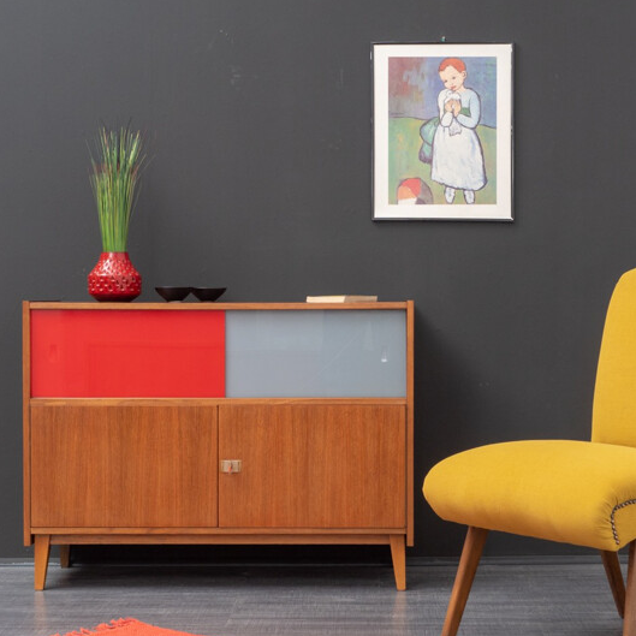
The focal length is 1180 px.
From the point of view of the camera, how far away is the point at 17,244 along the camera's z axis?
4165 mm

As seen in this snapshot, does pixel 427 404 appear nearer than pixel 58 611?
No

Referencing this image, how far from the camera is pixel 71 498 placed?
3736mm

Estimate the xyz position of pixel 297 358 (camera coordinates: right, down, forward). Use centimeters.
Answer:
(-6, 13, 377)

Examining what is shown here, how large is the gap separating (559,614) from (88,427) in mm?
1557

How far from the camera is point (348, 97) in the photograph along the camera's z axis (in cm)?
415

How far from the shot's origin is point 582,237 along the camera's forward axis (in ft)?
13.5

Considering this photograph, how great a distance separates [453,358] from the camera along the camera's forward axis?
412 centimetres

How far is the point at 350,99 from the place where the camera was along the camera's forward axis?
4.15 metres

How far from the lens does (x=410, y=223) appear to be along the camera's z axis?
4.14 m

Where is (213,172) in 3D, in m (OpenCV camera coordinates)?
(-0.36, -0.50, 4.16)

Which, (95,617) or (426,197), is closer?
(95,617)

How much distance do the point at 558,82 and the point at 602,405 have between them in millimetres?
1394

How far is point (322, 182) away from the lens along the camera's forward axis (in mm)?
4154

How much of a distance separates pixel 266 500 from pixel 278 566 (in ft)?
1.37

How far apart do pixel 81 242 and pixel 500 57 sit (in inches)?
62.4

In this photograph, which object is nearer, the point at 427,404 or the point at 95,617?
the point at 95,617

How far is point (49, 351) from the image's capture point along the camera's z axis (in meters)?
3.79

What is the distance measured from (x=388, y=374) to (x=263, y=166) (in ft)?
2.99

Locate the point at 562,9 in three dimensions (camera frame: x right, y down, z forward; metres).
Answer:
(0.84, -1.06, 4.12)

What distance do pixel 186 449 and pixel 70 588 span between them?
589mm
